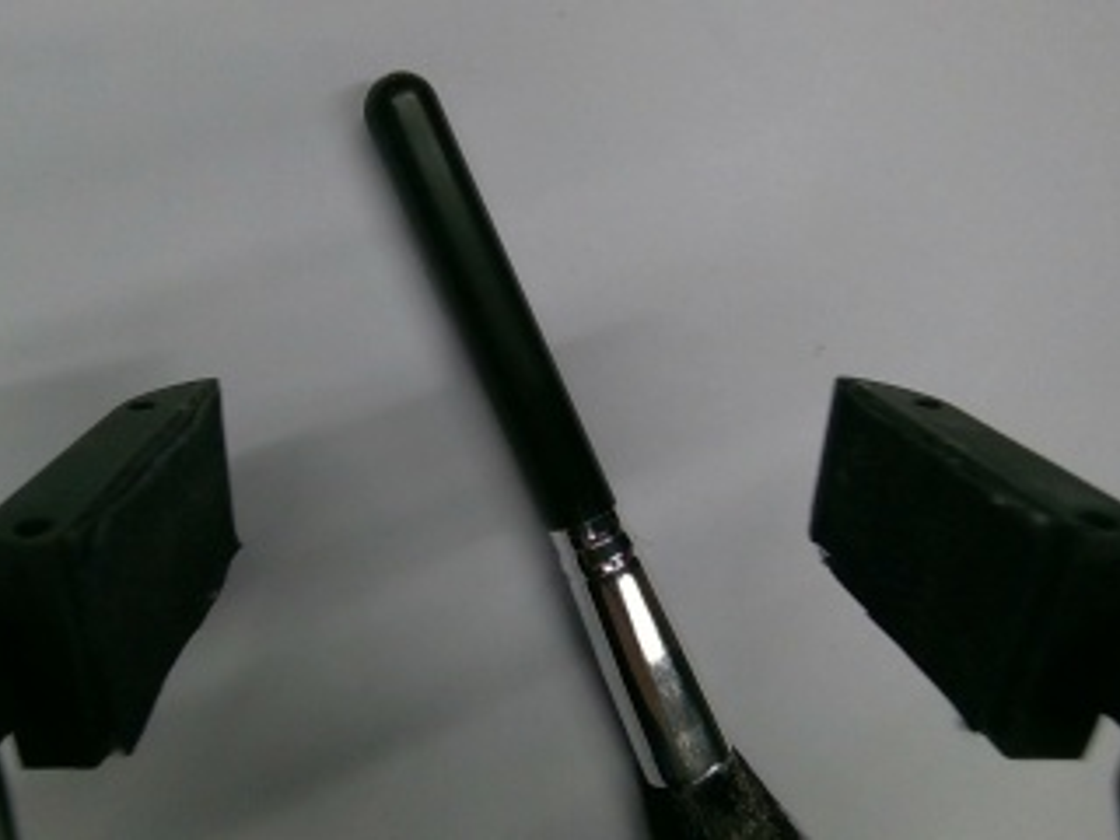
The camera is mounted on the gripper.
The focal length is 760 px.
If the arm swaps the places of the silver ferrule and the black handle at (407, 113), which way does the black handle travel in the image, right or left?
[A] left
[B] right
[B]
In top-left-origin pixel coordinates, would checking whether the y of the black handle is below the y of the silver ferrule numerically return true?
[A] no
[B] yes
[B]
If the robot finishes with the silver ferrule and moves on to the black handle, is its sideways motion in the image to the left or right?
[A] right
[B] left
[B]
